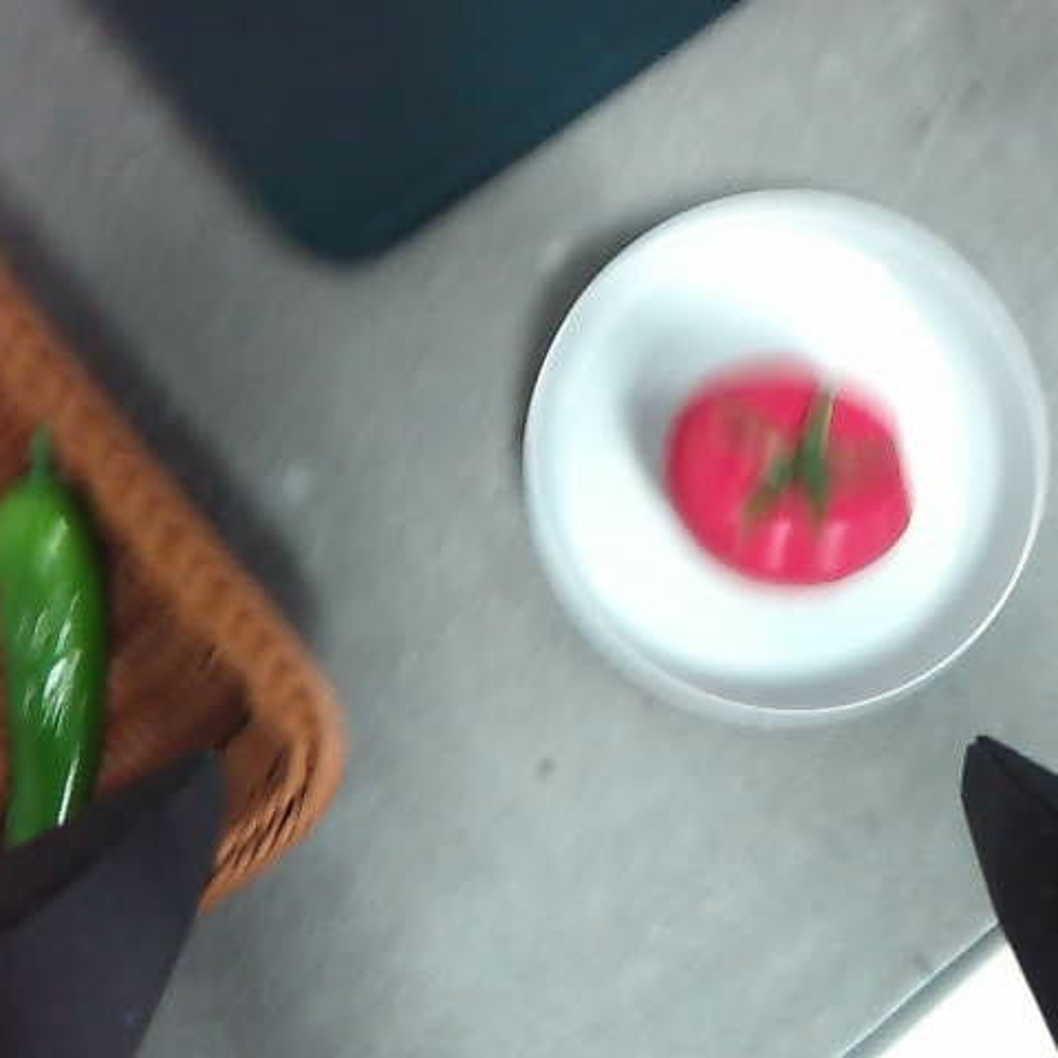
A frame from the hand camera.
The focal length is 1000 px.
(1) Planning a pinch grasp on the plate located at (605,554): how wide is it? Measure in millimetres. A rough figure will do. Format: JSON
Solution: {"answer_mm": 190}
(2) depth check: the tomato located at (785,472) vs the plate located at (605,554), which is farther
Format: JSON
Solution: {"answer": "plate"}
